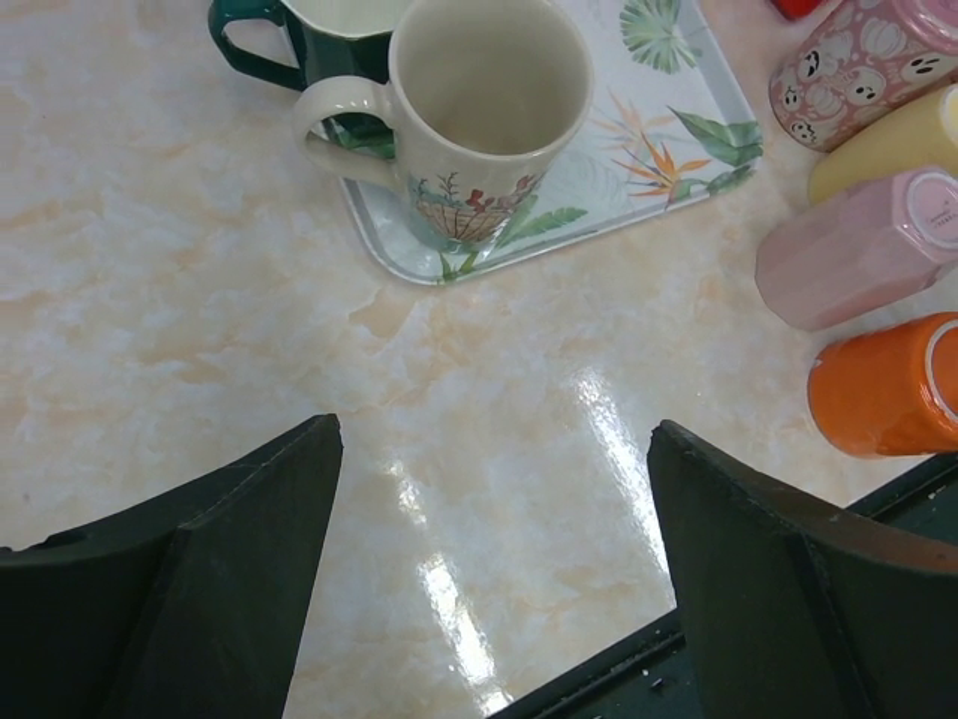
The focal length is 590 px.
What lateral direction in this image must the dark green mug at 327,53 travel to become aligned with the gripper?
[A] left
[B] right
[B]
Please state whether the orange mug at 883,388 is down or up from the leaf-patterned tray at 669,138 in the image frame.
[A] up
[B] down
[B]
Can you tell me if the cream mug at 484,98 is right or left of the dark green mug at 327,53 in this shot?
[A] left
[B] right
[B]
